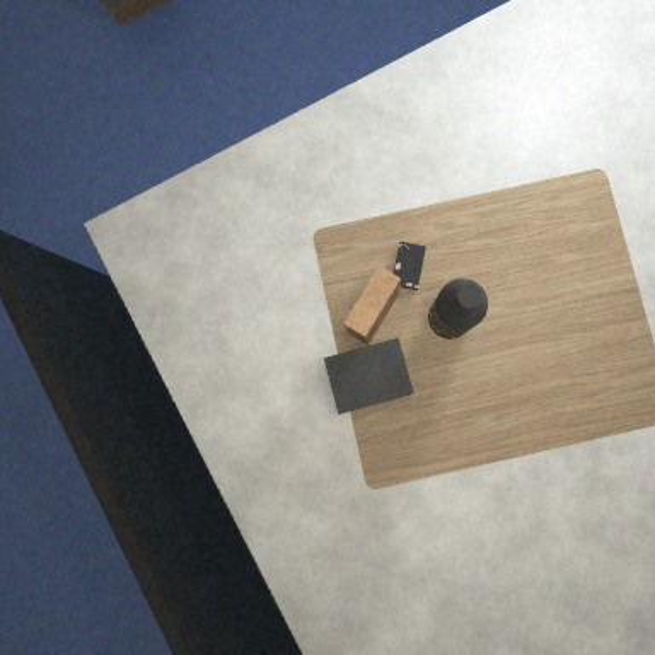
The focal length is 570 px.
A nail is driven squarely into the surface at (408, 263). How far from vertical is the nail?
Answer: 0 deg
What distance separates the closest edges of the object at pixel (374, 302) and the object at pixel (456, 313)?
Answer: 53 mm
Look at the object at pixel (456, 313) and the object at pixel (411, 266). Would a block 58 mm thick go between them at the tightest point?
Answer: no
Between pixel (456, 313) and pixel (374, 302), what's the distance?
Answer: 108 mm
